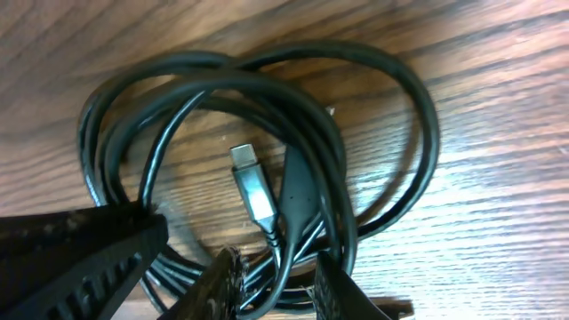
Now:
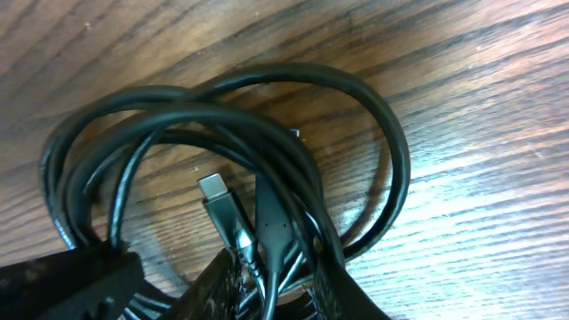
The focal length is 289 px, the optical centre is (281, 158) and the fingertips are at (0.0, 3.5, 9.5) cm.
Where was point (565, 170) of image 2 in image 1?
out of view
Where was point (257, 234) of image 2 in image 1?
[280, 206]
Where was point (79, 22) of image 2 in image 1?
out of view
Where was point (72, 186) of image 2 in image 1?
[111, 143]
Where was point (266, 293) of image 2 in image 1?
[281, 263]
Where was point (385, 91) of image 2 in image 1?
[421, 75]
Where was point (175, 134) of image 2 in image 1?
[213, 101]
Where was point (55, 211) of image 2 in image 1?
[87, 167]
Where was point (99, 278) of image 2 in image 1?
[130, 234]
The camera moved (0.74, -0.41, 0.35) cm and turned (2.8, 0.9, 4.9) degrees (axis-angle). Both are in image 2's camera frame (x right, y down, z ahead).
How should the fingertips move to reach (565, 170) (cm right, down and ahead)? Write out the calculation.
Same point in image 1: out of view, so can't triangulate
Estimated depth ≈ 8.4 cm
Right of the camera = (x − centre x) × depth ÷ focal length = (565 − 281) × 8.4 ÷ 289 = 8.3 cm
Down from the camera = (y − centre y) × depth ÷ focal length = (170 − 158) × 8.4 ÷ 289 = 0.3 cm
From the fingertips = (right, down, depth) − fingertips = (8.3, 0.3, 8.4) − (0.0, 3.5, 9.5) = (8.3, -3.2, -1.1) cm
Would closing now pinch that exact spot? no
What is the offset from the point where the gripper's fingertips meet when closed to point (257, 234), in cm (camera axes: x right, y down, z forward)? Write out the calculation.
Same point in image 1: (280, 206)
Lens distortion: small
Corrected for the turn = (280, 206) rotated by (-2.8, -0.9, -4.9) degrees = (280, 221)
Parallax in x = 280 − 257 = 23 px
Pixels from centre = 280 − 281 = -1 px
Depth = (focal length × move right − pixels from centre × move ahead) ÷ parallax = (289 × 0.74 − (-1) × 0.35) ÷ 23 = (213.86 − (-0.35)) ÷ 23 = 214.21 ÷ 23 = 9.3 cm
Right of the camera = (x − centre x) × depth ÷ focal length = (257 − 281) × 9.3 ÷ 289 = -0.8 cm
Down from the camera = (y − centre y) × depth ÷ focal length = (234 − 158) × 9.3 ÷ 289 = 2.4 cm
From the fingertips = (right, down, depth) − fingertips = (-0.8, 2.4, 9.3) − (0.0, 3.5, 9.5) = (-0.8, -1.1, -0.2) cm
Would closing now pinch that exact spot? maybe
